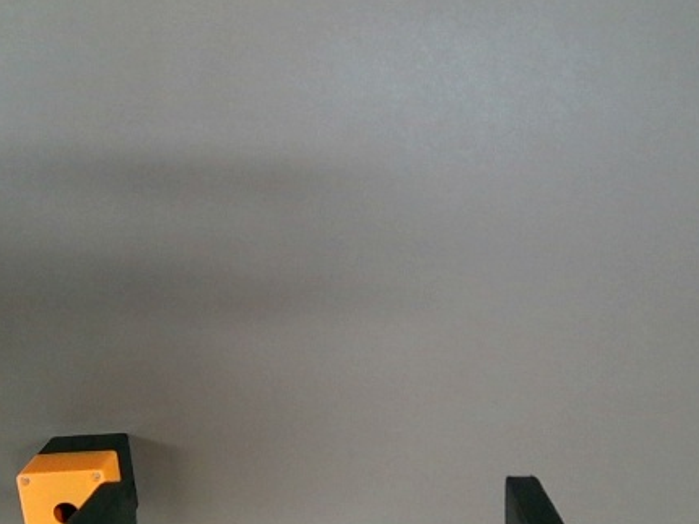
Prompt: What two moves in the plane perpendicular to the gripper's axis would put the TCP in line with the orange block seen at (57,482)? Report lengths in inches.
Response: 9.3 in to the left / 6.4 in down.

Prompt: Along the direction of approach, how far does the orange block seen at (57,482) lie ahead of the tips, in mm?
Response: 331 mm.

